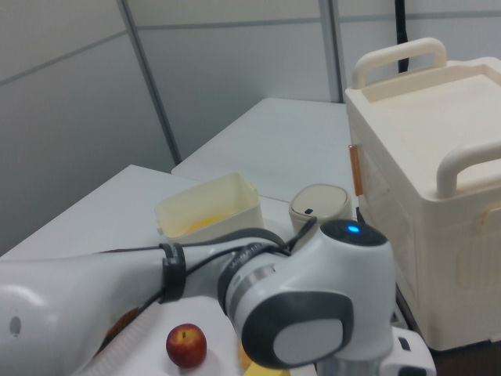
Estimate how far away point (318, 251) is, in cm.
47.0
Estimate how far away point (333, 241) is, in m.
0.467
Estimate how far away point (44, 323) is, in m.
0.373
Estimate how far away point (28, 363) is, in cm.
37.0
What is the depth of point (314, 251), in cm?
47.3
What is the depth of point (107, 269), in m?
0.454
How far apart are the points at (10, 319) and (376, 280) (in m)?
0.324
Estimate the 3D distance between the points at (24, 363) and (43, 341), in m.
0.020
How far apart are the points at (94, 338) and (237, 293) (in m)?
0.143
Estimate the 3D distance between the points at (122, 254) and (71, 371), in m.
0.127
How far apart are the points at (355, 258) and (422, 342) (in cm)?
17.3
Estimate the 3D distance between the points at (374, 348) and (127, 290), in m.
0.263
